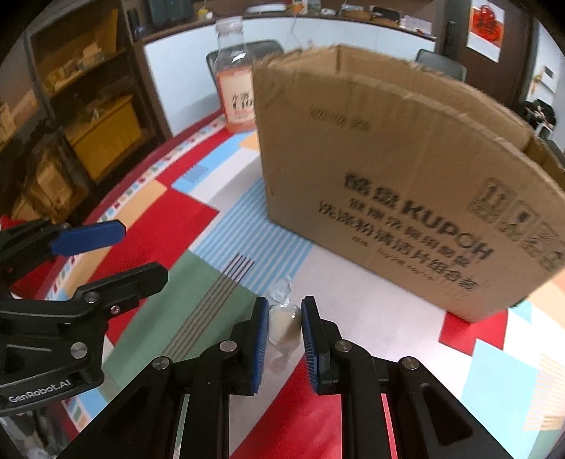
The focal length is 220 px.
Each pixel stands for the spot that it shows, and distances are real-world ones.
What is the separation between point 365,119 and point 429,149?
0.109 ft

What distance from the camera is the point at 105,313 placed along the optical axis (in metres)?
0.070

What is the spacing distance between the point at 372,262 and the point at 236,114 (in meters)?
0.292

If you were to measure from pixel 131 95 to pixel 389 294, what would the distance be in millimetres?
1142

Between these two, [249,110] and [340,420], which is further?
[249,110]

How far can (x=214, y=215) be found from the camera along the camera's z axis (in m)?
0.241

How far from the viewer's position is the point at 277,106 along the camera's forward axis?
0.116m

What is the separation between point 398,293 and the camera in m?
0.174

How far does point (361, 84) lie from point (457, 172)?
0.059m

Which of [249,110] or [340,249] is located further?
[249,110]

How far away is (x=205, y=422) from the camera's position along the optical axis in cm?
3.9

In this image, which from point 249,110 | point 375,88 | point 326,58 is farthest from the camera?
point 249,110

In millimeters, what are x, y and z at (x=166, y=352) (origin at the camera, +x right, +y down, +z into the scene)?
(-101, 104, 154)

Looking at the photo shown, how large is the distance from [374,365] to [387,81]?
23.9 cm

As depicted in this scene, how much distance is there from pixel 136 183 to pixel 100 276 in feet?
0.511

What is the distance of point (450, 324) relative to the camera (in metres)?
0.150

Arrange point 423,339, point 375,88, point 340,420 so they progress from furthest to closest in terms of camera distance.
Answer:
1. point 423,339
2. point 340,420
3. point 375,88

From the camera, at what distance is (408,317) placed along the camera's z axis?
6.32 inches

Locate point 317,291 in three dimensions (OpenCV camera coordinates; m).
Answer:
(0.030, 0.052, 0.183)

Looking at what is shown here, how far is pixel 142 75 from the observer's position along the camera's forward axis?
0.632m

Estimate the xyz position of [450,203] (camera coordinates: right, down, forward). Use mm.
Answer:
(87, -15, 92)

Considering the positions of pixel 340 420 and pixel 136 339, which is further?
pixel 136 339

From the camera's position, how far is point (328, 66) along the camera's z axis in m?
0.176
